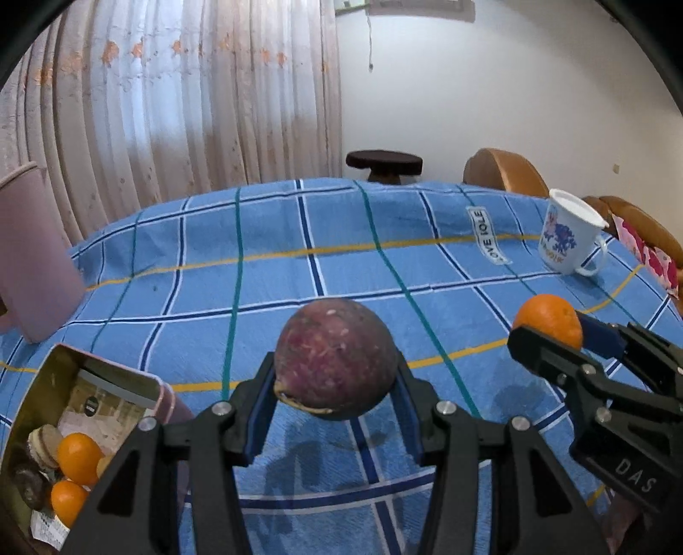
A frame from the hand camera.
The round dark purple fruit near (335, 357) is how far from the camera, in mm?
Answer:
83 mm
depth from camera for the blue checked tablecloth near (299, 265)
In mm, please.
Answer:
271 mm
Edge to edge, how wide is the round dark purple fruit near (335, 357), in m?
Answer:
0.047 m
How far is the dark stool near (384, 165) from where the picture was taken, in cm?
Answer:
174.8 cm
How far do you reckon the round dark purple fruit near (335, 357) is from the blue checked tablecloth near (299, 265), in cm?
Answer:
19.7 cm
